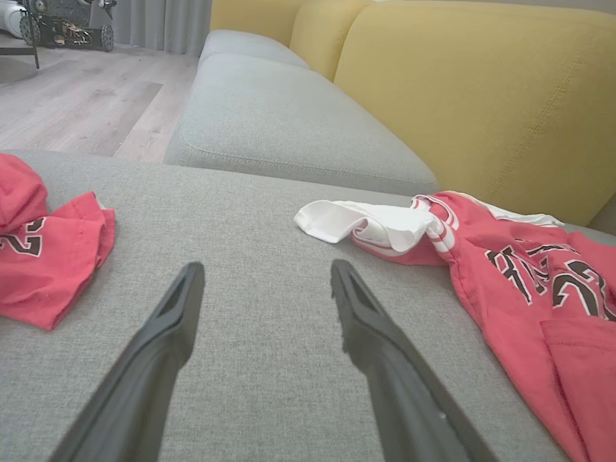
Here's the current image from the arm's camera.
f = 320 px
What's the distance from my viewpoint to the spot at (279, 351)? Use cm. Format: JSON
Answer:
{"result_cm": 20.0}
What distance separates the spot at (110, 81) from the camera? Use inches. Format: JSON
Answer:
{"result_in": 73.5}
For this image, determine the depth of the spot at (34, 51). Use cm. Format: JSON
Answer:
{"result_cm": 168.4}
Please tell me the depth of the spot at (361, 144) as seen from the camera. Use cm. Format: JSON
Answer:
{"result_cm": 68.5}
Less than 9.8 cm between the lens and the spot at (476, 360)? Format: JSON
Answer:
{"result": false}
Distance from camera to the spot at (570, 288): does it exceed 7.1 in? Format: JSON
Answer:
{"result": true}
